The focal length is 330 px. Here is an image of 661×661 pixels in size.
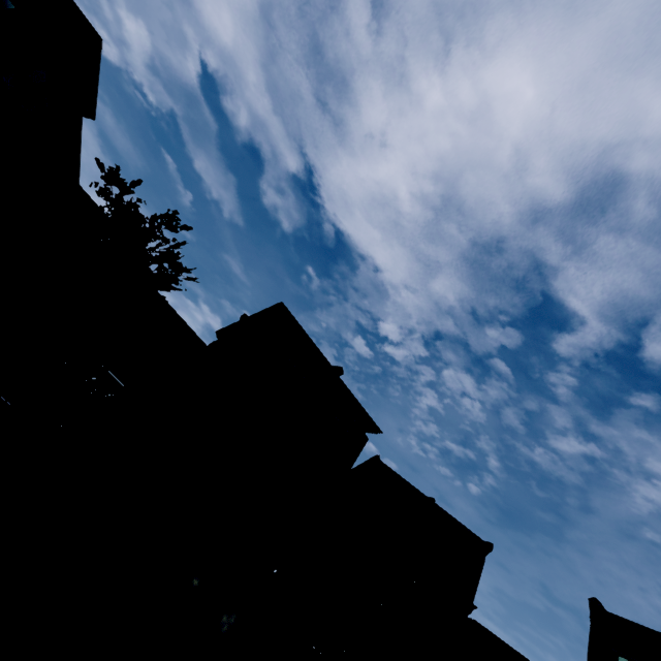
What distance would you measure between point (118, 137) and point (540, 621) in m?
150

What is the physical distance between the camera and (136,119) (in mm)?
75500

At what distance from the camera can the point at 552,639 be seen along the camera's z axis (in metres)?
77.8

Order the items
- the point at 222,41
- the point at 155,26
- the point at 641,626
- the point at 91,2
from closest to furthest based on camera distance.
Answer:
the point at 641,626, the point at 91,2, the point at 155,26, the point at 222,41

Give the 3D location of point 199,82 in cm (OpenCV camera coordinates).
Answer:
(-3120, -5933, 7894)

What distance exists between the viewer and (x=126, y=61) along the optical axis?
237ft

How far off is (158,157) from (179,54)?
23.1 m

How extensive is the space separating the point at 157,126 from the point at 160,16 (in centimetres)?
2199

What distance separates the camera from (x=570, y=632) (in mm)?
77938

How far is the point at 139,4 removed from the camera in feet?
231

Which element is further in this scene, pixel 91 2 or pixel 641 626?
pixel 91 2

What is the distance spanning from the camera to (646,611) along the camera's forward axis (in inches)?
3046

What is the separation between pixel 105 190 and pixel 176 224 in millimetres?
1965

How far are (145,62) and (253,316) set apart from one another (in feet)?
280

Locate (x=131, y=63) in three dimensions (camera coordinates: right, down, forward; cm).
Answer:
(-4373, -5872, 7269)

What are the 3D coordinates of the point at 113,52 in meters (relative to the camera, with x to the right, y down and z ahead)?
(-46.54, -59.58, 70.75)

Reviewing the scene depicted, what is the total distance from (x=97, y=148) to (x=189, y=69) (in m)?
28.2

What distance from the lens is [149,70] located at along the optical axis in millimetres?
74438

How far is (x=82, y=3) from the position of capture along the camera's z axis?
66250mm

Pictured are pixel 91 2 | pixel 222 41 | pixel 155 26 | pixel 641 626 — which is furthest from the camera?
pixel 222 41

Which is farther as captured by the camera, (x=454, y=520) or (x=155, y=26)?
(x=155, y=26)

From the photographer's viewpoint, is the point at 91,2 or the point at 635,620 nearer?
the point at 91,2

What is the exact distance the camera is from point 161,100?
76.8m
